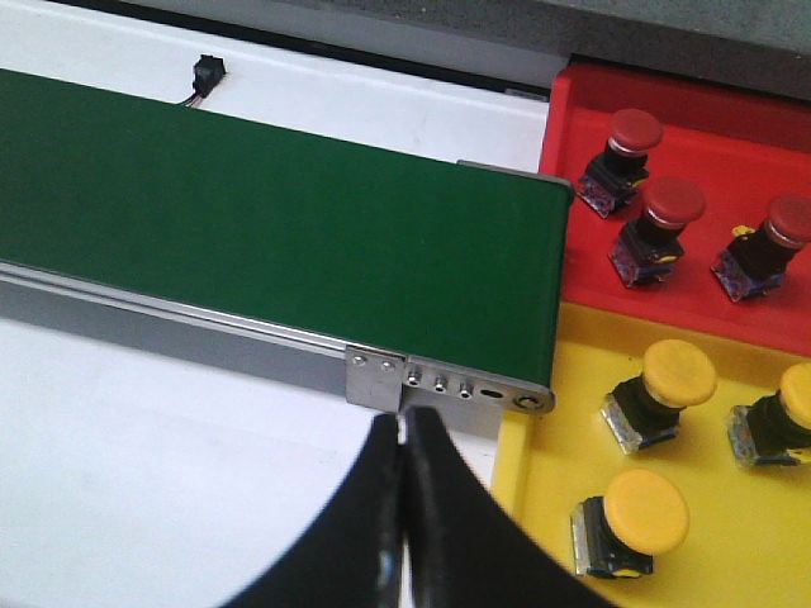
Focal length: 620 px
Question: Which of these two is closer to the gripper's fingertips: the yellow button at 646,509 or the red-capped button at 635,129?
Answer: The yellow button

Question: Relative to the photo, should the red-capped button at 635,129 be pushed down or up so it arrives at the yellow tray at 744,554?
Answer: Down

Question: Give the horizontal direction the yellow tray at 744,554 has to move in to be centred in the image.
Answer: Left

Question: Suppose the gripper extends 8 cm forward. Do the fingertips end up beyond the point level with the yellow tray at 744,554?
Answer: No

